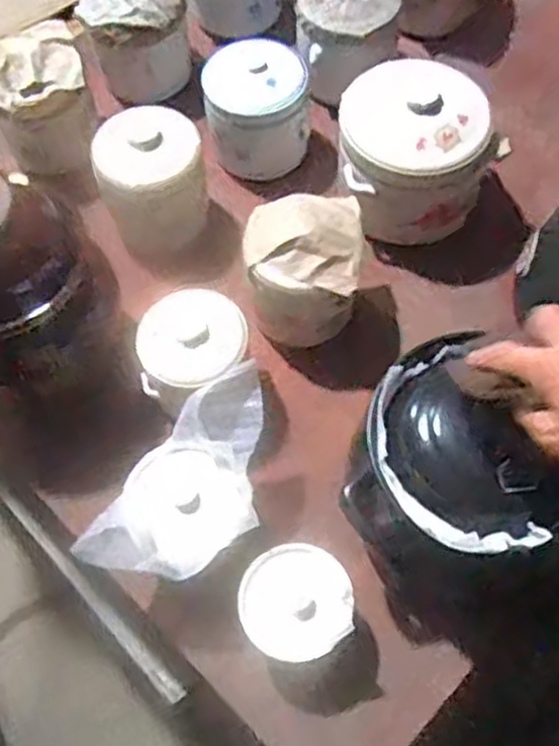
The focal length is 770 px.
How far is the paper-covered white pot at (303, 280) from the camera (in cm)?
79.5
